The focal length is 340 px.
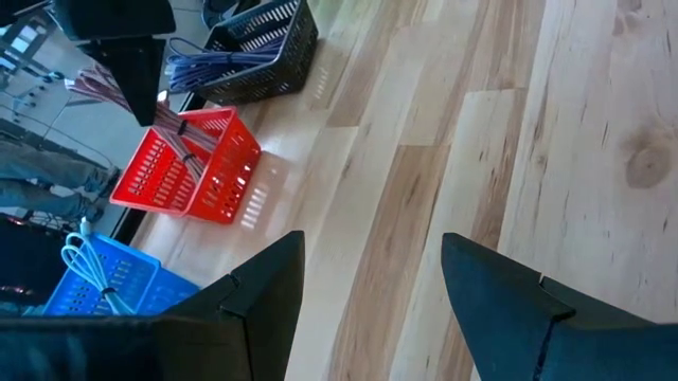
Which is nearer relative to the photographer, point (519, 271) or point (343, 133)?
point (519, 271)

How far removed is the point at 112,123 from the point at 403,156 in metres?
3.628

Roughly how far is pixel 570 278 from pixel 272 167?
26.2 centimetres

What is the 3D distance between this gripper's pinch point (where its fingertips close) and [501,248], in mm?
128

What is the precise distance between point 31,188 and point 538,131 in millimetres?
3181

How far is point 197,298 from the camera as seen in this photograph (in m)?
0.064

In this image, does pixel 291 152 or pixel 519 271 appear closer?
pixel 519 271

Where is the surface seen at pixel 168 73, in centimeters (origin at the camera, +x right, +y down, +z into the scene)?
(-20.0, -14.0, 39.6)

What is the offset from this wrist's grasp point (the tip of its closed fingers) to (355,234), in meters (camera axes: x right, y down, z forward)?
(0.001, 0.012, 0.151)

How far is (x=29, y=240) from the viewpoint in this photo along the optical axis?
2.184m

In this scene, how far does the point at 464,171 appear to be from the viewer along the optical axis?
238 millimetres

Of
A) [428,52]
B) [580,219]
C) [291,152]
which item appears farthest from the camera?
[291,152]

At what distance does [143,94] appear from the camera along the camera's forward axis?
11.19 inches

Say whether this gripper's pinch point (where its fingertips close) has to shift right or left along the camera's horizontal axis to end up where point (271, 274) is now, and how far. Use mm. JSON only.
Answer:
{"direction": "left", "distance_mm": 25}

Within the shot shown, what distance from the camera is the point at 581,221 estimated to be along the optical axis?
0.189m

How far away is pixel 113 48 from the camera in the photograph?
0.251 meters

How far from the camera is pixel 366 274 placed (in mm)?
241

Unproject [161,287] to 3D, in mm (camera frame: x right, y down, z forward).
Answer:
(-147, 76, 278)

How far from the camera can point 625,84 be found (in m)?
0.210

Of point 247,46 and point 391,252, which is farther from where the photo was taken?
point 247,46

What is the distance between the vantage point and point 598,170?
196 millimetres

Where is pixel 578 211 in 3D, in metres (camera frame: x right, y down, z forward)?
(0.134, 0.010, 0.192)

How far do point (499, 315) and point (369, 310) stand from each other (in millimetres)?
163

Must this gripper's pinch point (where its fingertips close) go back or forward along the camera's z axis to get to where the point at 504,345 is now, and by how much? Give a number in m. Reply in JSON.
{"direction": "back", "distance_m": 0.037}

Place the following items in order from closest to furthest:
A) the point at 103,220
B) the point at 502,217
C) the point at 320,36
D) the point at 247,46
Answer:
the point at 502,217, the point at 320,36, the point at 247,46, the point at 103,220

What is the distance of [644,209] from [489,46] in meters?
0.166

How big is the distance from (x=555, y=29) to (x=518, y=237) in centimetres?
16.6
